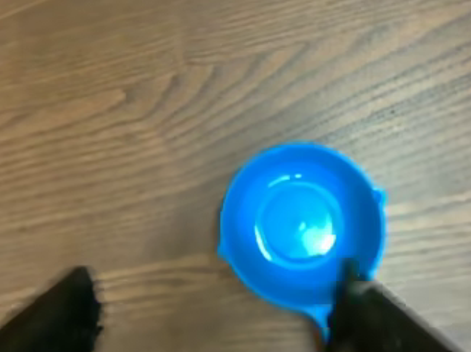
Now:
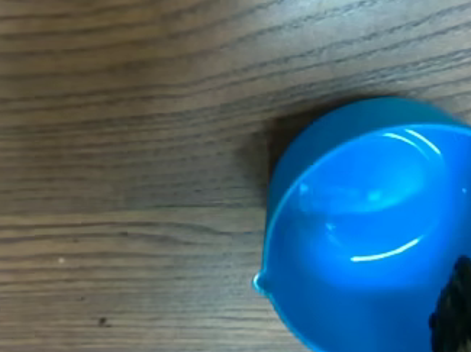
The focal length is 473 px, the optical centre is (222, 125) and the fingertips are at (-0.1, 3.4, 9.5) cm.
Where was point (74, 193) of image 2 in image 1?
[119, 254]
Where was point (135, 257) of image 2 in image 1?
[157, 298]
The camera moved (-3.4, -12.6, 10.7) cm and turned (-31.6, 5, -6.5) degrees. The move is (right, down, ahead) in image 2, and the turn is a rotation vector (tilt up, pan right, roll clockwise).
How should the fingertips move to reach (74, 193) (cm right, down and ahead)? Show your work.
Same point in image 1: (119, 254)
Lens distortion: small
With the camera's turn undone = (119, 254) rotated by (31.6, -5, 6.5) degrees = (73, -29)
Disparity in y = -29 - 193 = -222 px
Pixels from centre = -29 - 125 = -154 px
Depth = (focal length * move down - pixels from centre * move ahead) / disparity = (473 * (-12.6) - (-154) * 10.7) / (-222) = (-5959.8 - (-1647.8)) / (-222) = -4312 / (-222) = 19.4 cm
Right of the camera = (x - centre x) * depth / focal length = (74 - 222) * 19.4 / 473 = -6.1 cm
Down from the camera = (y - centre y) * depth / focal length = (193 - 125) * 19.4 / 473 = 2.8 cm
Offset = (right, down, depth) - fingertips = (-6.1, 2.8, 19.4) - (-0.1, 3.4, 9.5) = (-6.0, -0.6, 9.9) cm
Would the fingertips close on that exact spot? no
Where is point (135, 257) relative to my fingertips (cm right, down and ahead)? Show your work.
Same point in image 1: (157, 298)
Lens distortion: small
With the camera's turn undone = (157, 298) rotated by (31.6, -5, 6.5) degrees = (113, 19)
Disparity in y = 19 - 257 = -238 px
Pixels from centre = 19 - 125 = -106 px
Depth = (focal length * move down - pixels from centre * move ahead) / disparity = (473 * (-12.6) - (-106) * 10.7) / (-238) = (-5959.8 - (-1134.2)) / (-238) = -4825.6 / (-238) = 20.3 cm
Right of the camera = (x - centre x) * depth / focal length = (135 - 222) * 20.3 / 473 = -3.7 cm
Down from the camera = (y - centre y) * depth / focal length = (257 - 125) * 20.3 / 473 = 5.7 cm
Offset = (right, down, depth) - fingertips = (-3.7, 5.7, 20.3) - (-0.1, 3.4, 9.5) = (-3.6, 2.3, 10.8) cm
Would the fingertips close on that exact spot? no
